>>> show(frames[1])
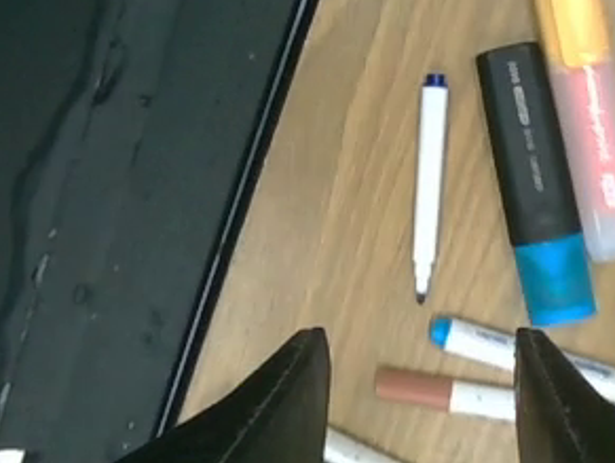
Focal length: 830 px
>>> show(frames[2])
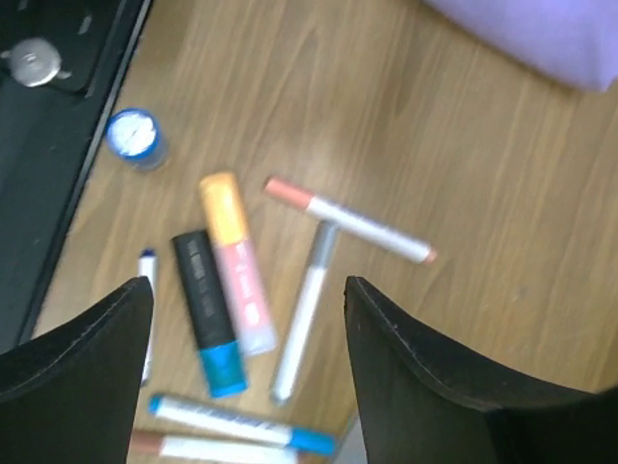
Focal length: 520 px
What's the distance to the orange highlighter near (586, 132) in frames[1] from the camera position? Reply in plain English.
The z-distance from the camera to the orange highlighter near (586, 132) in frames[1] is 29.1 cm.
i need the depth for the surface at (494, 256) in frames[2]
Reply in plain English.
The surface at (494, 256) in frames[2] lies at roughly 37.2 cm from the camera.
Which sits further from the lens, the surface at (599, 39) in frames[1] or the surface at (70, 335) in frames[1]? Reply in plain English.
Checking the surface at (70, 335) in frames[1] against the surface at (599, 39) in frames[1], the farther from the camera turns out to be the surface at (70, 335) in frames[1].
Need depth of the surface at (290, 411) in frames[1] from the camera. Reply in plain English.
The distance from the camera to the surface at (290, 411) in frames[1] is 11.3 cm.
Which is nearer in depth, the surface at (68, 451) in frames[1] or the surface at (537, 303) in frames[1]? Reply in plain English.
Of the surface at (68, 451) in frames[1] and the surface at (537, 303) in frames[1], the camera is closer to the surface at (537, 303) in frames[1].
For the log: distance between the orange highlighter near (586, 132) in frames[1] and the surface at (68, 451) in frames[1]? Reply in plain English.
The Euclidean distance from the orange highlighter near (586, 132) in frames[1] to the surface at (68, 451) in frames[1] measures 24.7 cm.
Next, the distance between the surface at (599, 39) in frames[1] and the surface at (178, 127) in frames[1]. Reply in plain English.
The Euclidean distance from the surface at (599, 39) in frames[1] to the surface at (178, 127) in frames[1] measures 16.2 cm.
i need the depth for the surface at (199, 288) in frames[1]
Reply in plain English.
From the lens, the surface at (199, 288) in frames[1] is about 34.4 cm away.
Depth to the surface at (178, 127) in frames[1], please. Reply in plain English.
From where the picture was taken, the surface at (178, 127) in frames[1] is about 33.3 cm away.
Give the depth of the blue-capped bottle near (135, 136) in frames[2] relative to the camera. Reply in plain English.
The estimated depth of the blue-capped bottle near (135, 136) in frames[2] from the camera is 26.7 cm.
